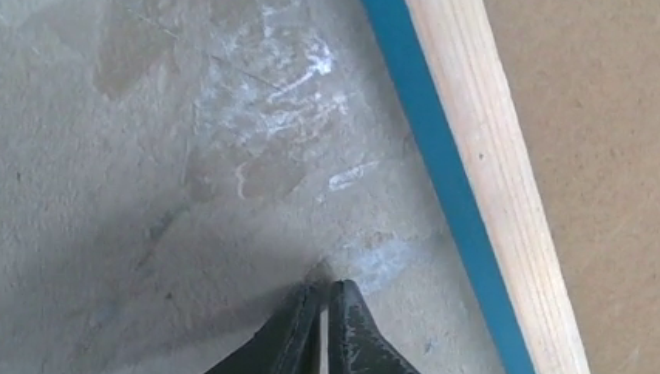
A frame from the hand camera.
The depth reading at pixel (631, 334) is 0.199 m.
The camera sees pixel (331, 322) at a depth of 0.129 m.
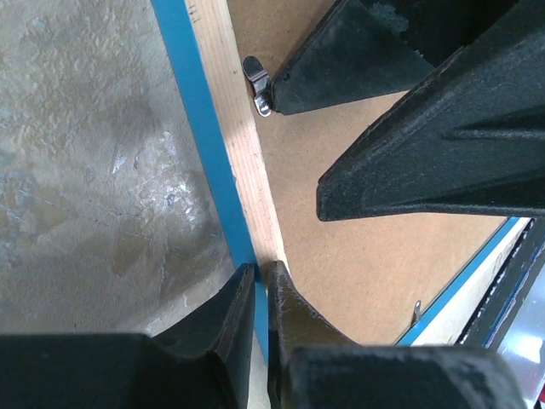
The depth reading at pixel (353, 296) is 0.220 m.
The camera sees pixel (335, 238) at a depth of 0.196 m.
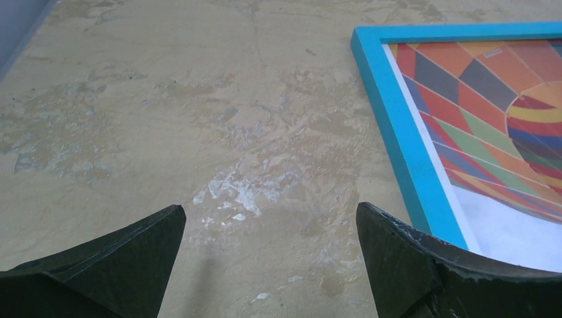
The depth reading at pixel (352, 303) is 0.169 m.
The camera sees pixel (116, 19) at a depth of 0.308 m.
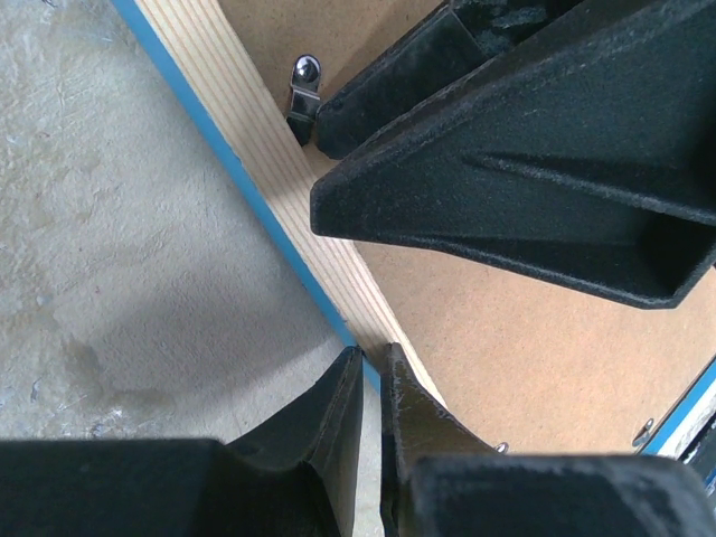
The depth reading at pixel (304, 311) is 0.153 m.
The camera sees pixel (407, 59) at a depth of 0.110 m.
